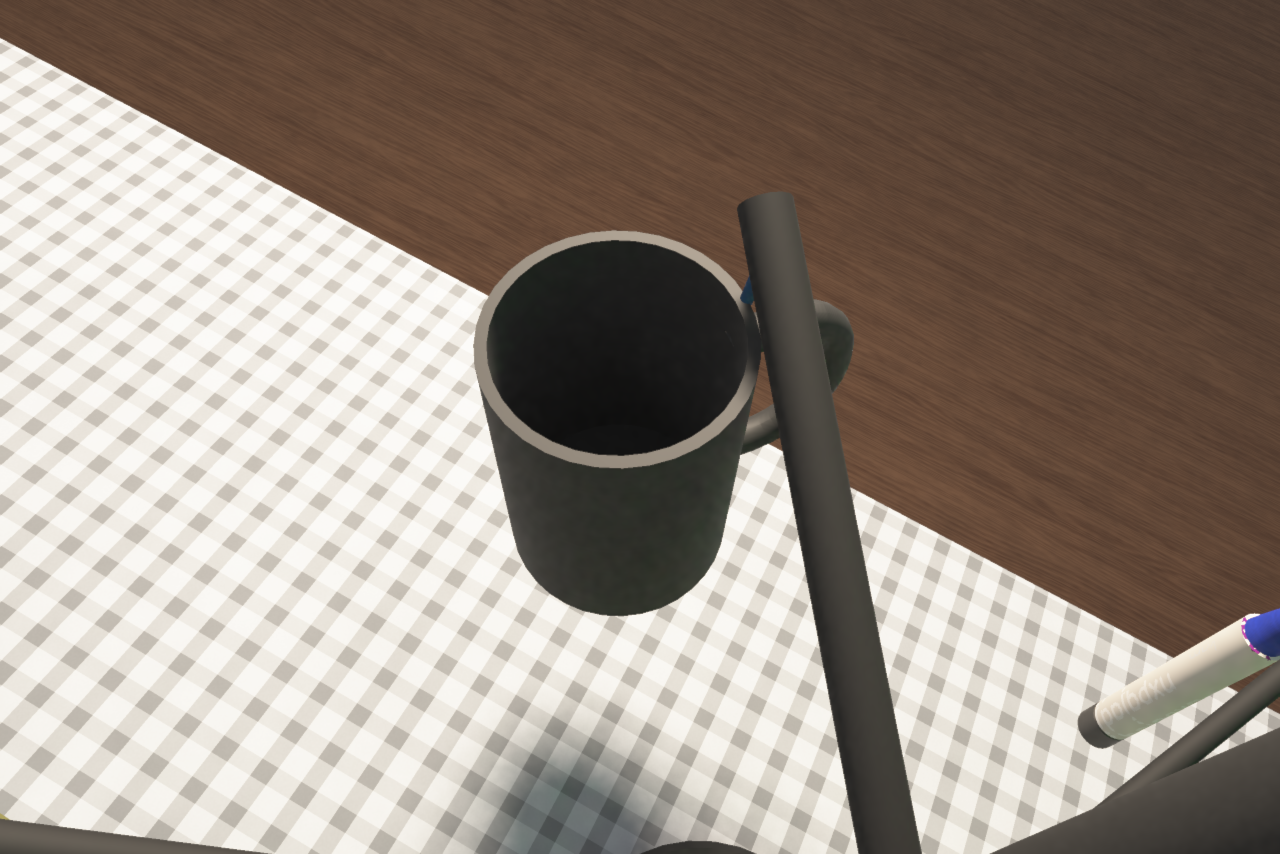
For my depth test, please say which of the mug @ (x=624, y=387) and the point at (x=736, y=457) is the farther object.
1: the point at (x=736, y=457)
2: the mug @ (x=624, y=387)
2
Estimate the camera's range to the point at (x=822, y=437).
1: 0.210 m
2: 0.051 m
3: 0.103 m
1
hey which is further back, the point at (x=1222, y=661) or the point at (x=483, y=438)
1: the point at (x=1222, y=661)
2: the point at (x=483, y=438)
2
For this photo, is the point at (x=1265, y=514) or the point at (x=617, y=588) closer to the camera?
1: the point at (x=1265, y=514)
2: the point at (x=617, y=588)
2
